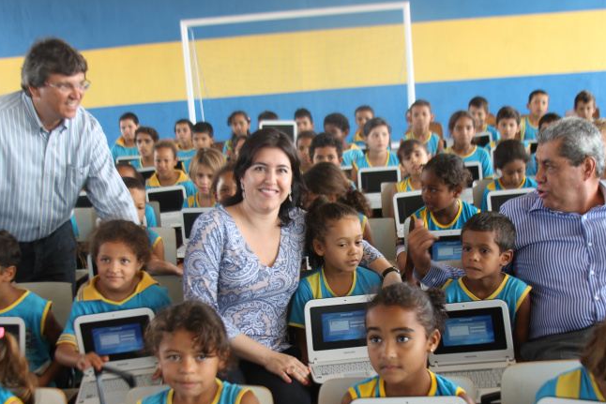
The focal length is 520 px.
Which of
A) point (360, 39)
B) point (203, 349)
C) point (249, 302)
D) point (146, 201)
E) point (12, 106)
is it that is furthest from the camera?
point (360, 39)

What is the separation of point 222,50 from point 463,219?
6.20m

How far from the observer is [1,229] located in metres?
2.40

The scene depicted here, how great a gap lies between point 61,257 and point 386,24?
21.8 feet

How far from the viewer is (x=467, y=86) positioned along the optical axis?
8.42 meters

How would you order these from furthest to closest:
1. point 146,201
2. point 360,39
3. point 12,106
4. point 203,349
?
point 360,39 > point 146,201 > point 12,106 > point 203,349

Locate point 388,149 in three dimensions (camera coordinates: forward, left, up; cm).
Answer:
(583, -96, 59)

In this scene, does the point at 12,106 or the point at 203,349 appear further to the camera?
the point at 12,106

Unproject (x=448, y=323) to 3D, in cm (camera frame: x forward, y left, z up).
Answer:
(198, -56, -46)

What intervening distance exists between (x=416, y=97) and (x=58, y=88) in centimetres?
706

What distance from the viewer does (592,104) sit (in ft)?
20.4

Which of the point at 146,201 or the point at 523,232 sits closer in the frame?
the point at 523,232

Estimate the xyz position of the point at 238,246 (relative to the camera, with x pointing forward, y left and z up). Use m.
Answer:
(1.96, 0.24, -0.17)

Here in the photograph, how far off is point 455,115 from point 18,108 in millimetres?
4187

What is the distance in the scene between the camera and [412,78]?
741 centimetres

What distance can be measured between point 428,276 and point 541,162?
66 cm

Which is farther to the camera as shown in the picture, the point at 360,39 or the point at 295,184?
the point at 360,39

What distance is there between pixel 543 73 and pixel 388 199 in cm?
570

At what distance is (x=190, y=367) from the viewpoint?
157cm

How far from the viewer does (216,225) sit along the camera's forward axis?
193cm

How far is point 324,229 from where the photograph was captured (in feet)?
7.08

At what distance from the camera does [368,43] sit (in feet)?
26.6

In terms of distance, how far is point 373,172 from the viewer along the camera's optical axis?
430 cm
